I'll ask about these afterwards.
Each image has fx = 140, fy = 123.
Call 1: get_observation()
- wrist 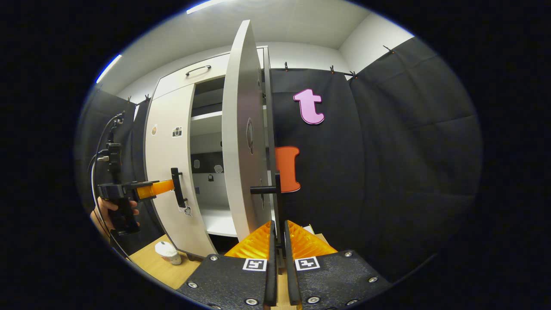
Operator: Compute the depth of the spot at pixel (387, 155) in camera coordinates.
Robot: 662 mm.
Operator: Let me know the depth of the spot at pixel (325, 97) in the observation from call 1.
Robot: 867 mm.
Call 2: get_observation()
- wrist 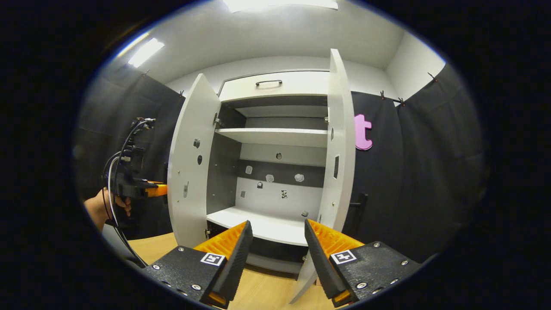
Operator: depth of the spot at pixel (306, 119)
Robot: 764 mm.
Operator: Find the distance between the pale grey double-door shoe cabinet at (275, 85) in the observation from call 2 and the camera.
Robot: 540 mm.
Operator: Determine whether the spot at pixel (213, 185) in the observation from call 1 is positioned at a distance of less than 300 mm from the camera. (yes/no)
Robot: No.
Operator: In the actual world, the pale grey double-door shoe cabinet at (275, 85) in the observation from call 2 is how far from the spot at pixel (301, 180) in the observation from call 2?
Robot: 579 mm.
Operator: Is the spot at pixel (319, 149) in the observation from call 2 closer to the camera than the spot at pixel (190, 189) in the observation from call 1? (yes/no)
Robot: No.
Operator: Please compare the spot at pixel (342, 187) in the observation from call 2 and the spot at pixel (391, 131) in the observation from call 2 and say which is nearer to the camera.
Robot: The spot at pixel (342, 187) in the observation from call 2.
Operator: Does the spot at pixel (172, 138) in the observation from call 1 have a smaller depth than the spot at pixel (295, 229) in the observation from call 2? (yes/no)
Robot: Yes.
